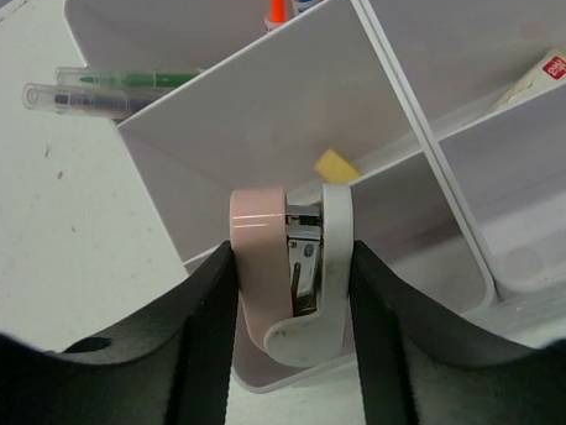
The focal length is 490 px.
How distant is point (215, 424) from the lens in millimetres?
109

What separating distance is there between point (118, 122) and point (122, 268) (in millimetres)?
150

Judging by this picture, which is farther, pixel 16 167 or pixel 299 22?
pixel 16 167

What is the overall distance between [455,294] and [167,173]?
134 mm

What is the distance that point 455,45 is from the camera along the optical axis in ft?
0.59

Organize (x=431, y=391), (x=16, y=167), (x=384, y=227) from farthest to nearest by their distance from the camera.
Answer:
(x=16, y=167) → (x=384, y=227) → (x=431, y=391)

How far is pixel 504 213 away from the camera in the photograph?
21.2 centimetres

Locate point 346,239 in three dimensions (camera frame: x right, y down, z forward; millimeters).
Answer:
(18, 7, 137)

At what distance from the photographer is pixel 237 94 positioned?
6.90 inches

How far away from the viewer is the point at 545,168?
0.19 meters

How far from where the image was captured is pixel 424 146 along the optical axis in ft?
0.47

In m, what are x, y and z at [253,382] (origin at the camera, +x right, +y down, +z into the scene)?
(-0.010, 0.059, 0.174)

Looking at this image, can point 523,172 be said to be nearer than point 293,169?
Yes

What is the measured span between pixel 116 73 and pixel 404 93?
10.2 centimetres

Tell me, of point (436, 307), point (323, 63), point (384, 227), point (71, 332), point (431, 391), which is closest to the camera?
point (431, 391)

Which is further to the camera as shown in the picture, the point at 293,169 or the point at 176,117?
the point at 293,169

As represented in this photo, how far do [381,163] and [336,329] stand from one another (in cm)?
10.8

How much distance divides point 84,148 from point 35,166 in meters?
0.05

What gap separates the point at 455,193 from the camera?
0.471 feet

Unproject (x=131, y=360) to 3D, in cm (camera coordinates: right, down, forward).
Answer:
(-2.0, 1.9, 6.5)

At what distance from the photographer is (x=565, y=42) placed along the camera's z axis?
0.20 meters

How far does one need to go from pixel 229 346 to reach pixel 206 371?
31mm

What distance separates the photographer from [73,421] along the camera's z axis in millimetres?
49
